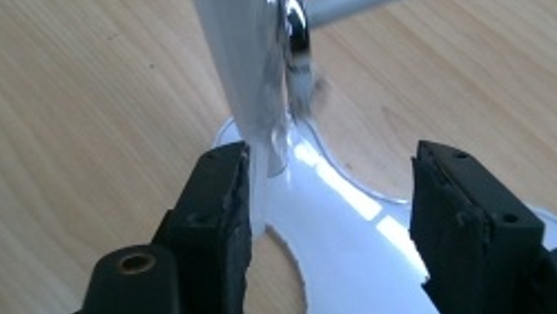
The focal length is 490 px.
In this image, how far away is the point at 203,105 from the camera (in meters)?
0.271

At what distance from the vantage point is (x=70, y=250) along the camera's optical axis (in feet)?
0.826

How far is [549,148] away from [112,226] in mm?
236

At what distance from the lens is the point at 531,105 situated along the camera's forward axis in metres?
0.264

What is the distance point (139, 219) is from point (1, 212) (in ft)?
0.246

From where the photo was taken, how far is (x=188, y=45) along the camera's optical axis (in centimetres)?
28.2

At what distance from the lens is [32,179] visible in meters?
0.264

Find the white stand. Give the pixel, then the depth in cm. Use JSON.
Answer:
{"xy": [226, 10], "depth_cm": 10.5}

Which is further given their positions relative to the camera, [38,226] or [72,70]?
[72,70]

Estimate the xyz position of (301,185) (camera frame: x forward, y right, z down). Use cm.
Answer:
(24.4, 1.2, 1.4)

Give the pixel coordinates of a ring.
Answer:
[297, 27]

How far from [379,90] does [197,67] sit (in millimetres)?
104

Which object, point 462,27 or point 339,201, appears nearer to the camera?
point 339,201

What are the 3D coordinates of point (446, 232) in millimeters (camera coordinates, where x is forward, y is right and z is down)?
(87, 31, 14)

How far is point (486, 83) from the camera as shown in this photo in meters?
0.269

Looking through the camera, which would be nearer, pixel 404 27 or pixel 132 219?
pixel 132 219

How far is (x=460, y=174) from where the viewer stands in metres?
0.089

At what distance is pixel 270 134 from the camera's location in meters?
0.189

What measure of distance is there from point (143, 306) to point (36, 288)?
0.218 metres
